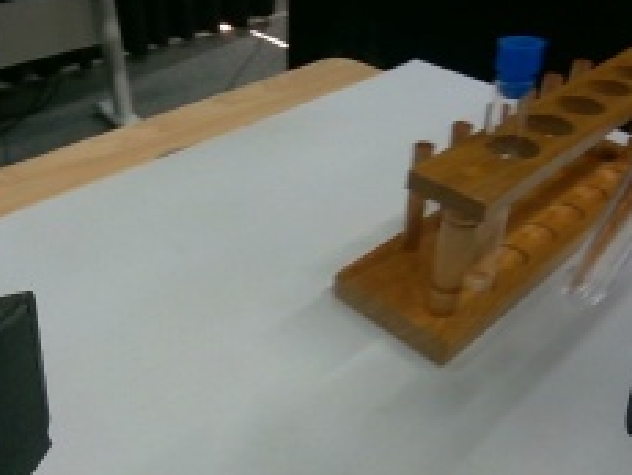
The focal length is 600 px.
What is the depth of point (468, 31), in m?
1.13
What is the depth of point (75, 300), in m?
0.30
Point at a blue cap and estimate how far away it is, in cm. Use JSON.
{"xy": [520, 48], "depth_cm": 22.0}
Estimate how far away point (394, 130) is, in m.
0.44
